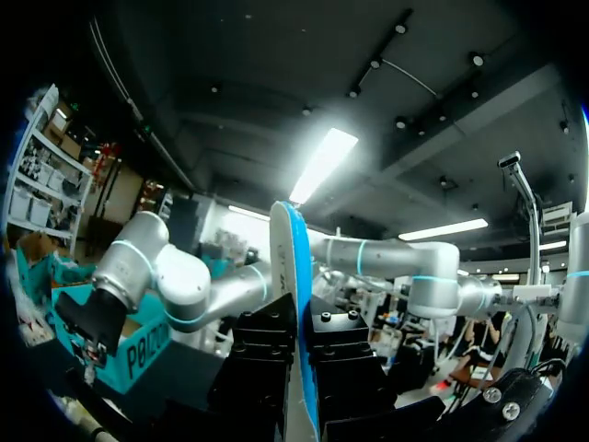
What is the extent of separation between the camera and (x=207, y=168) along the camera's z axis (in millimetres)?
3894

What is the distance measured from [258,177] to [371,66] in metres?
2.938

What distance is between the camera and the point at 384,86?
4.552 feet

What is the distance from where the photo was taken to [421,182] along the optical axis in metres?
2.608

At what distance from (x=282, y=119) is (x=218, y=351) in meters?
2.708

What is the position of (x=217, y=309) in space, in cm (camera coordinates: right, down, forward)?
(-16.4, 16.5, 33.6)

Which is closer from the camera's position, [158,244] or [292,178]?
[158,244]

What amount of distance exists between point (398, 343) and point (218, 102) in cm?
368.3

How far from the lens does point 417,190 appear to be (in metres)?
2.566

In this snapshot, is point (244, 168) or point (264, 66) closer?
point (264, 66)

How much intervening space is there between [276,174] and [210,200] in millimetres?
2144

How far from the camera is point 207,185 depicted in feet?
13.764

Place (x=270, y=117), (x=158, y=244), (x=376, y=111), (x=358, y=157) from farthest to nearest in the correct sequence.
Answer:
(x=358, y=157) → (x=270, y=117) → (x=376, y=111) → (x=158, y=244)

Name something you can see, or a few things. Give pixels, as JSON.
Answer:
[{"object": "insole", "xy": [293, 275]}]

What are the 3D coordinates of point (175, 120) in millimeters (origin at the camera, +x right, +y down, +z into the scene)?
(-2132, -1812, 2448)

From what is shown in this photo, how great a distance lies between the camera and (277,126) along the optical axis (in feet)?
7.743

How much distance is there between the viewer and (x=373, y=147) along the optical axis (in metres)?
2.258

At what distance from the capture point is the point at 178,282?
262mm
